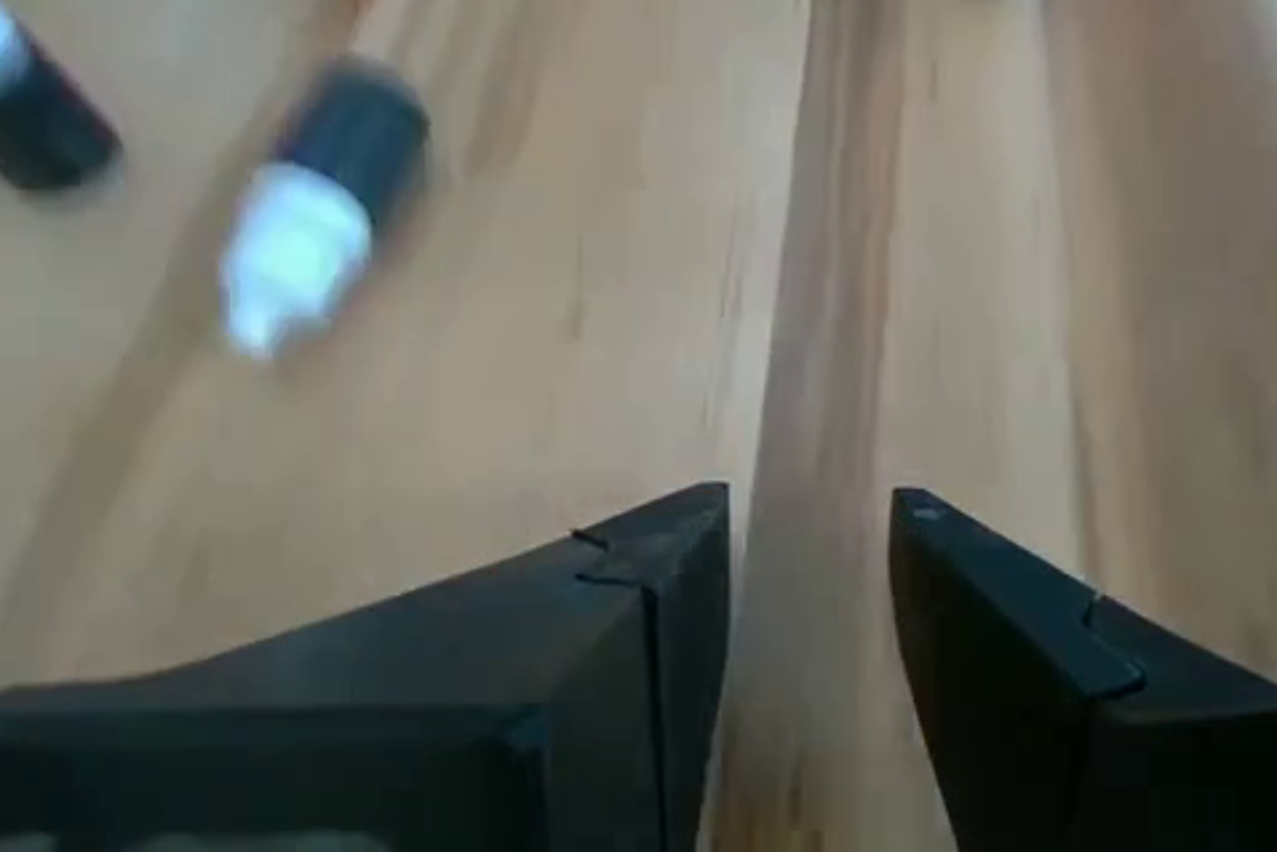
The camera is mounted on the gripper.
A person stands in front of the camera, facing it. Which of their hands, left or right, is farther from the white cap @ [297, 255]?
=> left
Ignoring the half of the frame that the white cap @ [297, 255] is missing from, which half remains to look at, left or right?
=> left
